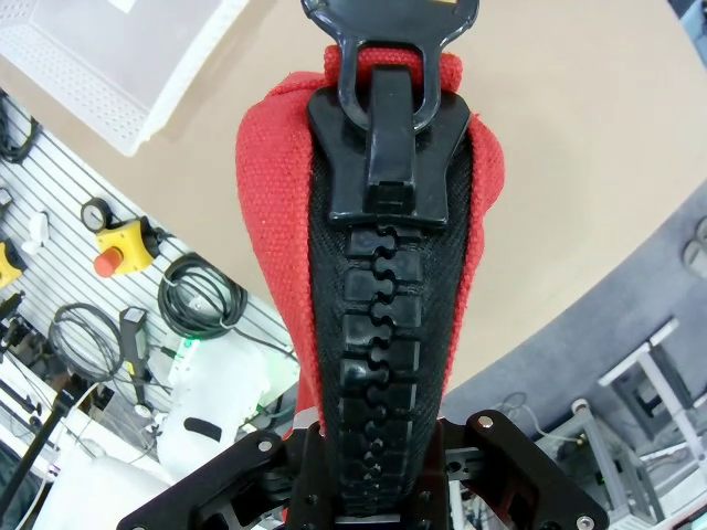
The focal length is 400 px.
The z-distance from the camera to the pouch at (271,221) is 7.2 cm.
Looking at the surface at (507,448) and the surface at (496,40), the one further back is the surface at (496,40).
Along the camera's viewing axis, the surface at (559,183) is 38.2 cm out.
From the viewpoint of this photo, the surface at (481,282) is 44.9 cm away.
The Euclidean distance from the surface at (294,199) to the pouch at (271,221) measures 0.6 cm.
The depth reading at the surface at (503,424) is 10.2 cm.
